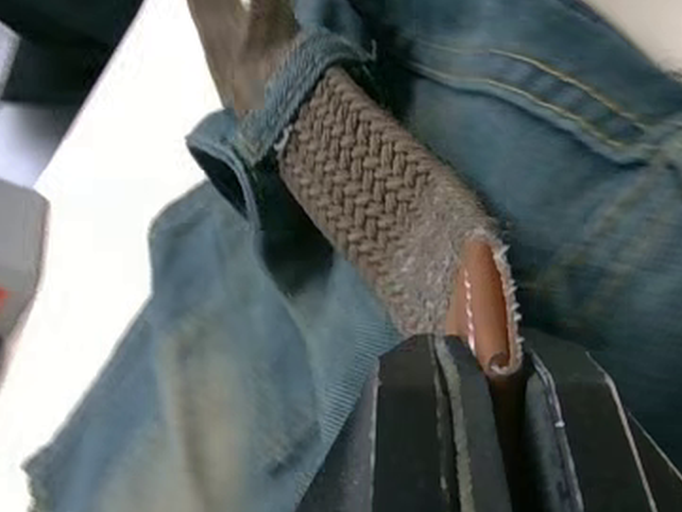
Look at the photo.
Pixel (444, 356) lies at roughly 7.9 cm from the camera.
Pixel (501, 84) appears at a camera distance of 17.9 cm.
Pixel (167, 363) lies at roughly 31.7 cm from the camera.
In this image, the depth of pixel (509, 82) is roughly 17.8 cm.
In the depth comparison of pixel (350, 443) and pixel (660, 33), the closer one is pixel (350, 443).
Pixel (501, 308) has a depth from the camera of 8.6 cm.
